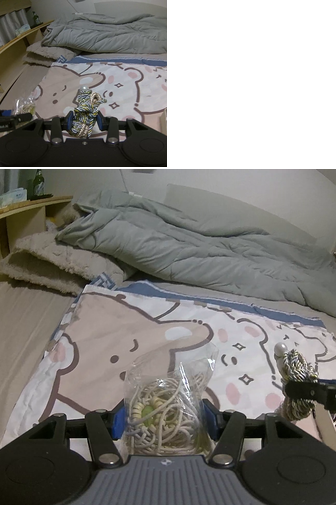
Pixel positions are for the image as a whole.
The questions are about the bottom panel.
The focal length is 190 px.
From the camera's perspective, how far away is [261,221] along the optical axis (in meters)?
1.00

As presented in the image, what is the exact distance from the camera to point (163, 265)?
65.0 cm

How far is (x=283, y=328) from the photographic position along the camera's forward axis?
0.57m

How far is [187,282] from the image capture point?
27.89 inches

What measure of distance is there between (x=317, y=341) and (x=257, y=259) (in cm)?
49.7

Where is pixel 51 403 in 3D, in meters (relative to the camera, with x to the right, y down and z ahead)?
(-0.194, 0.106, 0.266)

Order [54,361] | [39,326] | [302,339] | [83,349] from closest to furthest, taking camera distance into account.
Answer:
1. [54,361]
2. [83,349]
3. [39,326]
4. [302,339]

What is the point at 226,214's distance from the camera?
38.72 inches

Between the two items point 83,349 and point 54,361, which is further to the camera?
point 83,349

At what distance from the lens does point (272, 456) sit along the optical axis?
5.2 cm

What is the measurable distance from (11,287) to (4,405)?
479 mm

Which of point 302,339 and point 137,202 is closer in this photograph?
point 302,339

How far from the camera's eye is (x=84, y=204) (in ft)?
1.65

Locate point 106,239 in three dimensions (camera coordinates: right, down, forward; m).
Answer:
(-0.193, -0.319, 0.543)

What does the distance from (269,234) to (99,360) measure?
1.19m

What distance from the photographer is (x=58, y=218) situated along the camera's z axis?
83.5 centimetres

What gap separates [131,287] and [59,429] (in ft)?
1.68
